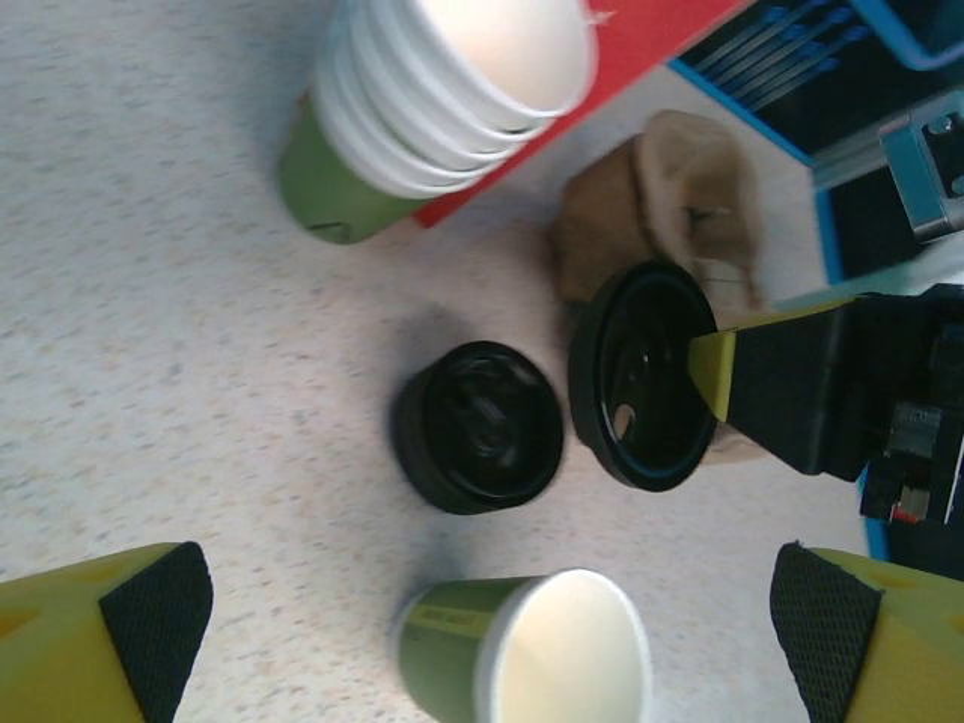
### If the image gets a direction arrow showing which way the black lid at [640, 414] must move to reach the gripper, does it point right or left?
Left.

### If you stood in front of the camera, facing it, which way, left or right, would you turn your head to look straight at the black lid?
Left.

